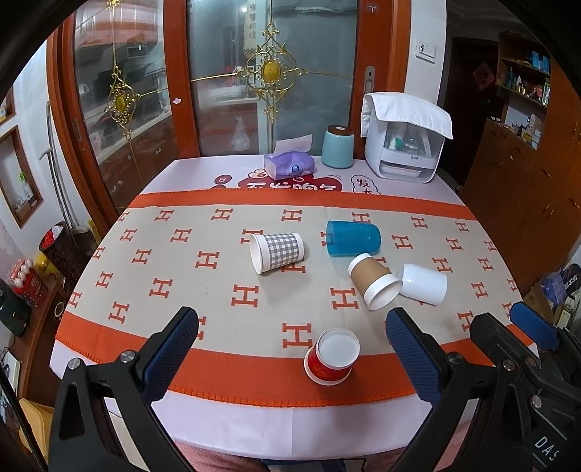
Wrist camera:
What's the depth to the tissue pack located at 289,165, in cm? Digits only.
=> 63.9
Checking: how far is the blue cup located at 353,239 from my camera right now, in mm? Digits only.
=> 414
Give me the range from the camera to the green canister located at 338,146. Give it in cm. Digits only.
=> 66.9
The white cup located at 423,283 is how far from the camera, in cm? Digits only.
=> 33.9
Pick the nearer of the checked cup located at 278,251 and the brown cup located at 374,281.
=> brown cup
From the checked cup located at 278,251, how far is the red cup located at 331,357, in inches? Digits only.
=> 7.9
